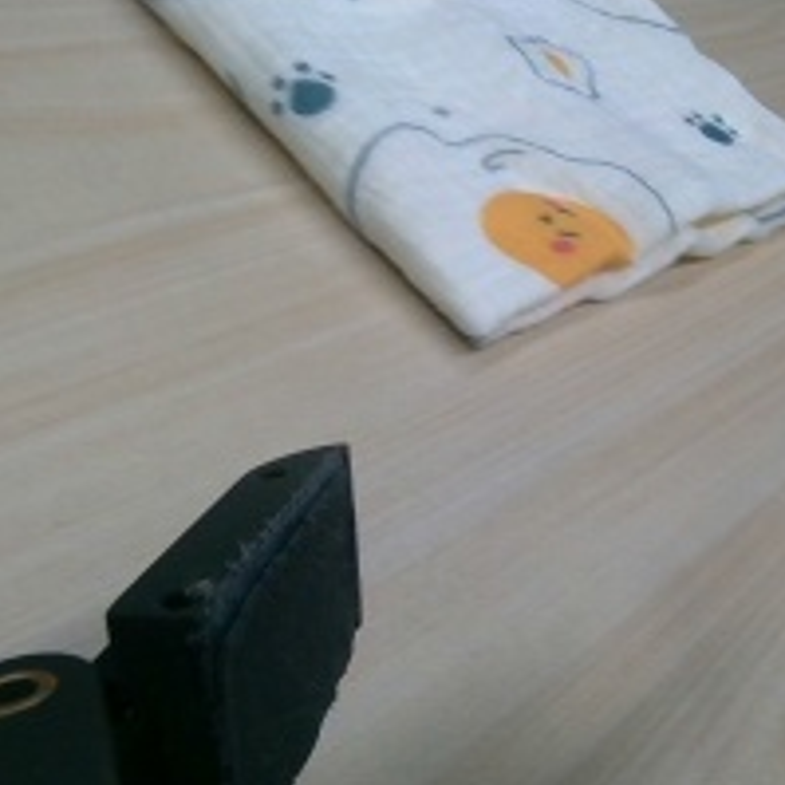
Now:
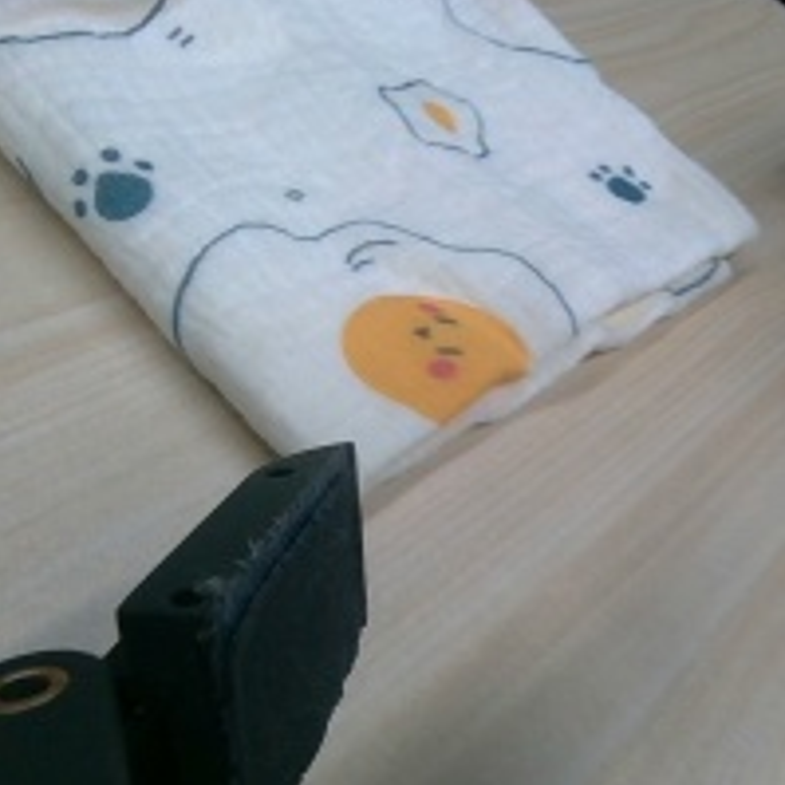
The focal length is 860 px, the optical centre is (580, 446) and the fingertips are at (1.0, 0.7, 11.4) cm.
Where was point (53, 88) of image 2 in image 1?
[257, 19]
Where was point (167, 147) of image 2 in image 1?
[344, 66]
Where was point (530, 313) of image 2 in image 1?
[635, 213]
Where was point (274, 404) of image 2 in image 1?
[428, 255]
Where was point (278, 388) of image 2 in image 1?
[432, 243]
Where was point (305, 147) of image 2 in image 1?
[449, 78]
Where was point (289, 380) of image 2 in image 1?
[441, 238]
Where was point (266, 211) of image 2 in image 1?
[420, 117]
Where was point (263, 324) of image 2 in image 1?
[421, 197]
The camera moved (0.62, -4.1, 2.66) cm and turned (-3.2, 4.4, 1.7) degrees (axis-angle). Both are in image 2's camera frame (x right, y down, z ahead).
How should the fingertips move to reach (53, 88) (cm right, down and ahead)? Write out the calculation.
Match in image 1: (257, 19)
Lens distortion: small
Corrected for the turn = (257, 19) rotated by (3.2, -4.4, -1.7) degrees = (154, -47)
Shift in y = -47 - 88 = -135 px
Pixels from centre = -47 - 446 = -493 px
Depth = (focal length * move down - pixels from centre * move ahead) / shift = (860 * (-4.1) - (-493) * 2.66) / (-135) = (-3526 - (-1311.38)) / (-135) = -2214.62 / (-135) = 16.4 cm
Right of the camera ≈ -10.2 cm
Down from the camera ≈ -6.9 cm
From the fingertips = (right, down, depth) - fingertips = (-10.2, -6.9, 16.4) - (1.0, 0.7, 11.4) = (-11.2, -7.6, 5.0) cm
If I closed now, would that point be between the fingertips? no
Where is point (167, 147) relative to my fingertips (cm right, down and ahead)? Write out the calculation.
Match in image 1: (344, 66)
Lens distortion: small
Corrected for the turn = (344, 66) rotated by (3.2, -4.4, -1.7) degrees = (251, 5)
Shift in y = 5 - 147 = -142 px
Pixels from centre = 5 - 446 = -441 px
Depth = (focal length * move down - pixels from centre * move ahead) / shift = (860 * (-4.1) - (-441) * 2.66) / (-142) = (-3526 - (-1173.06)) / (-142) = -2352.94 / (-142) = 16.6 cm
Right of the camera = (x - centre x) * depth / focal length = (167 - 580) * 16.6 / 860 = -8.0 cm
Down from the camera = (y - centre y) * depth / focal length = (147 - 446) * 16.6 / 860 = -5.8 cm
From the fingertips = (right, down, depth) - fingertips = (-8.0, -5.8, 16.6) - (1.0, 0.7, 11.4) = (-9.0, -6.5, 5.2) cm
If I closed now, would that point be between the fingertips? no
